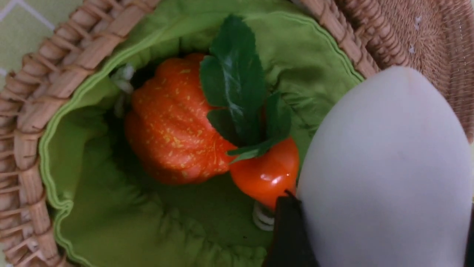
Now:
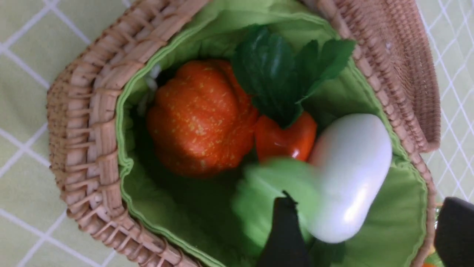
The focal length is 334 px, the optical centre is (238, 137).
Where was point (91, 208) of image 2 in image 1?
[30, 251]
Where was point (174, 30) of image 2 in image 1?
[102, 55]
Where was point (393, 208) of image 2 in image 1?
hidden
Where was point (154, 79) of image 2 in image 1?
[128, 81]
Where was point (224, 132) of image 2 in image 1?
[207, 141]
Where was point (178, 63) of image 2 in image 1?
[157, 59]
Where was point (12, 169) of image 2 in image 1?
out of view
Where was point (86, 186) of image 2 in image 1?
[20, 230]
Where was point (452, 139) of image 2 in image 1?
out of view
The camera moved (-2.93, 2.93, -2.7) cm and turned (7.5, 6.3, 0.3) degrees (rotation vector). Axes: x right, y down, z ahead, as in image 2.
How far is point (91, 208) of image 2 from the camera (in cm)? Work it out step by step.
In image 1: (30, 251)
Lens distortion: small
With the camera's turn undone = (30, 251) rotated by (-7.5, -6.3, -0.3) degrees = (-39, 316)
Shift in x = -39 - 91 = -130 px
Pixels from centre = -39 - 238 = -277 px
Depth = (focal length * move right - pixels from centre * move ahead) / shift = (334 * (-2.93) - (-277) * (-2.7)) / (-130) = (-978.62 - 747.9) / (-130) = -1726.52 / (-130) = 13.3 cm
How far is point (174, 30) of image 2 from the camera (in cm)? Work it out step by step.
In image 1: (102, 55)
Lens distortion: small
With the camera's turn undone = (102, 55) rotated by (-7.5, -6.3, -0.3) degrees = (61, 98)
Shift in x = 61 - 174 = -113 px
Pixels from centre = 61 - 238 = -177 px
Depth = (focal length * move right - pixels from centre * move ahead) / shift = (334 * (-2.93) - (-177) * (-2.7)) / (-113) = (-978.62 - 477.9) / (-113) = -1456.52 / (-113) = 12.9 cm
